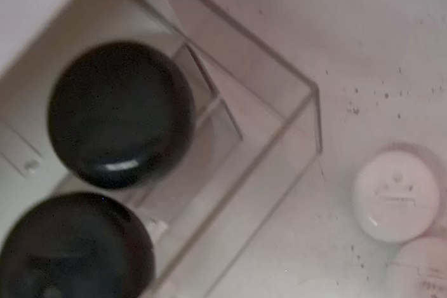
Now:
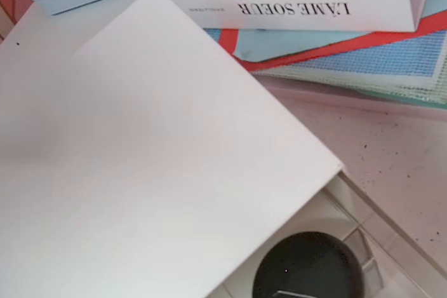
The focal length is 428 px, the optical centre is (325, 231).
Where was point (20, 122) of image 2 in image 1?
out of view
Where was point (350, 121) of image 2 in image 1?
out of view
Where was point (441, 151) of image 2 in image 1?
out of view
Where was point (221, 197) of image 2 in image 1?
out of view
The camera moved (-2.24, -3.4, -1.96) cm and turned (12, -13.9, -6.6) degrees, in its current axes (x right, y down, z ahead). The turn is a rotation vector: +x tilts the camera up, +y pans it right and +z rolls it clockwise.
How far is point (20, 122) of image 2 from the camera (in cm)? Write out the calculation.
Match in image 1: out of view, so can't triangulate
Depth: about 22.7 cm
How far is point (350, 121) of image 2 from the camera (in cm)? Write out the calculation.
Match in image 1: out of view, so can't triangulate
Depth: about 35.2 cm
